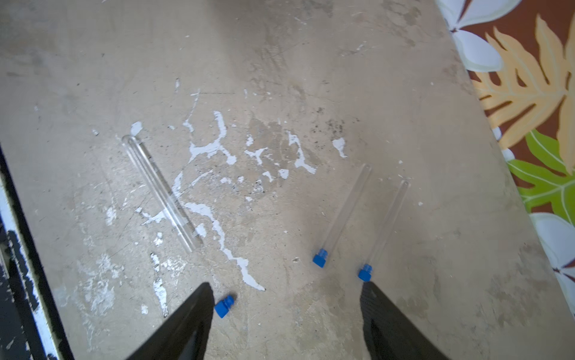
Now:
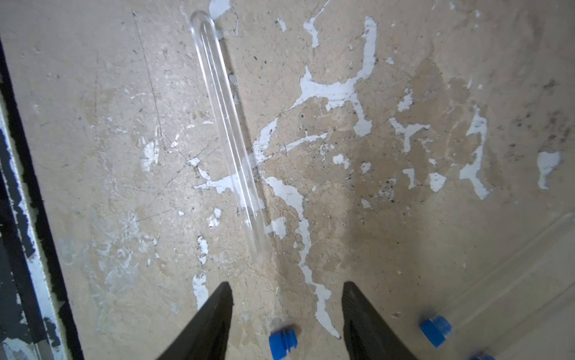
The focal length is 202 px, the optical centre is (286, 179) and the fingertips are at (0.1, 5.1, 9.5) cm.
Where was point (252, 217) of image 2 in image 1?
[182, 230]
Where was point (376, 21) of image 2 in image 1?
[220, 111]
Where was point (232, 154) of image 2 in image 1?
[160, 198]
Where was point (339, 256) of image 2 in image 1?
[244, 234]
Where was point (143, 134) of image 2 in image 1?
[104, 204]
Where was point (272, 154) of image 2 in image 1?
[184, 190]
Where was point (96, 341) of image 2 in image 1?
out of view
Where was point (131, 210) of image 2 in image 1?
[103, 252]
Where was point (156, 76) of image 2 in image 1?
[107, 171]
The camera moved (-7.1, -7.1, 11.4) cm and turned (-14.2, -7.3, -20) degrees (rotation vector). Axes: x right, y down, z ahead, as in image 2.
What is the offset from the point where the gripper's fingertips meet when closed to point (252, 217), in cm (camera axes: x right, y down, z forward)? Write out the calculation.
In image 1: (182, 230)
Lens distortion: small
Without the rotation = (182, 230) rotated by (14.2, 7.3, 20) degrees = (211, 147)
Disparity in y = 147 - 217 = -70 px
Pixels from centre = 147 - 179 = -32 px
Depth = (focal length * move down - pixels from centre * move ahead) / disparity = (202 * (-7.1) - (-32) * 11.4) / (-70) = (-1434.2 - (-364.8)) / (-70) = -1069.4 / (-70) = 15.3 cm
Right of the camera = (x - centre x) * depth / focal length = (252 - 286) * 15.3 / 202 = -2.6 cm
Down from the camera = (y - centre y) * depth / focal length = (217 - 179) * 15.3 / 202 = 2.9 cm
Offset = (right, down, depth) - fingertips = (-2.6, 2.9, 15.3) - (0.1, 5.1, 9.5) = (-2.7, -2.2, 5.8) cm
Between the fingers? no
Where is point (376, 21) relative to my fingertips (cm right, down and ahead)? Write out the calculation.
In image 1: (220, 111)
Lens distortion: small
Without the rotation = (220, 111) rotated by (14.2, 7.3, 20) degrees = (279, 35)
Disparity in x = 279 - 376 = -97 px
Pixels from centre = 279 - 286 = -7 px
Depth = (focal length * move right - pixels from centre * move ahead) / disparity = (202 * (-7.1) - (-7) * 11.4) / (-97) = (-1434.2 - (-79.8)) / (-97) = -1354.4 / (-97) = 14.0 cm
Right of the camera: about 6.2 cm
Down from the camera: about -10.2 cm
Offset = (right, down, depth) - fingertips = (6.2, -10.2, 14.0) - (0.1, 5.1, 9.5) = (6.1, -15.3, 4.5) cm
Between the fingers? no
